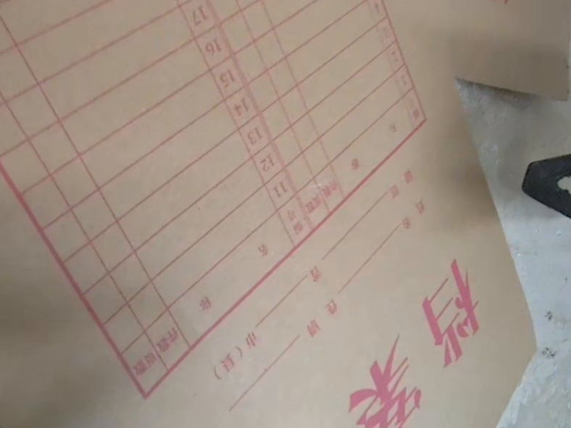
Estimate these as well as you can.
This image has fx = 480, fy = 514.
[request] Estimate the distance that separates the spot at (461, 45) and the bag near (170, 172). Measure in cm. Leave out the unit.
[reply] 19.1
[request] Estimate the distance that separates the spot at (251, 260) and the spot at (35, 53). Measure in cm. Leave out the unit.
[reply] 9.1
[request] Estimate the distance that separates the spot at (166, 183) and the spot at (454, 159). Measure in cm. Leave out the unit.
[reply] 16.0
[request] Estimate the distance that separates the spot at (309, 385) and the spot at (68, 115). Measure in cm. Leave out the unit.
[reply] 12.4
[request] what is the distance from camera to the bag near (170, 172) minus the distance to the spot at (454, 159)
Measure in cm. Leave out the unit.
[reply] -11.0
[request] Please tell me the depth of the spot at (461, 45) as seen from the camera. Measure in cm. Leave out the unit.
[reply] 28.1
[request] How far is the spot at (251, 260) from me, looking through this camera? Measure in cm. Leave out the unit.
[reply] 16.9
